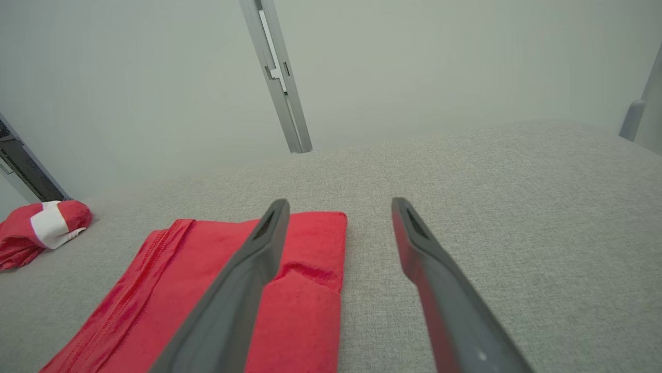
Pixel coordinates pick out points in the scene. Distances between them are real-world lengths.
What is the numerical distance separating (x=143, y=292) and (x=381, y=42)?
0.687 meters

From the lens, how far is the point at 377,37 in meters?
0.638

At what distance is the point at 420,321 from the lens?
0.602ft

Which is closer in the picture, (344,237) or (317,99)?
(344,237)

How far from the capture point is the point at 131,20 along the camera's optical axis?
66.4 centimetres

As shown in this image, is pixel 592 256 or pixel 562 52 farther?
pixel 562 52

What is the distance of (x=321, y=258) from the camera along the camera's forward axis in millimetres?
215

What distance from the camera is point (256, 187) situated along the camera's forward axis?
0.392 m

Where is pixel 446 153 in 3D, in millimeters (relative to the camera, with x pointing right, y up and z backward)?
(168, 46, -372)

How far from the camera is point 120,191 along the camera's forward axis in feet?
1.735

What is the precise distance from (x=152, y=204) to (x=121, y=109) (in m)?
0.598

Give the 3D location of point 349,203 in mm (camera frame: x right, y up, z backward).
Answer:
(24, -22, -309)

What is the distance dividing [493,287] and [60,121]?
49.93 inches

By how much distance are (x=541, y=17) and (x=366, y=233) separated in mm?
720

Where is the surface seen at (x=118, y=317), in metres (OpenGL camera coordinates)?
(-0.169, -0.106, -0.198)

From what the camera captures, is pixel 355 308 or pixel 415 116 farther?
pixel 415 116

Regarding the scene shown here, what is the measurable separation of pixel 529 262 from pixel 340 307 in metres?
0.155

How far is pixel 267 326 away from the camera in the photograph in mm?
172

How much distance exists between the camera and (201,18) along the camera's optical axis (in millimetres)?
651

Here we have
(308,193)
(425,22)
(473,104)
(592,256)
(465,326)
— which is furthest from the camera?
(473,104)

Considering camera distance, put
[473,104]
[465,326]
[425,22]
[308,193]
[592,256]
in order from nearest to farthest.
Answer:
[465,326] → [592,256] → [308,193] → [425,22] → [473,104]

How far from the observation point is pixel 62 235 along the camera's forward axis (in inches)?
15.06

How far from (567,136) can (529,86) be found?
0.416 m
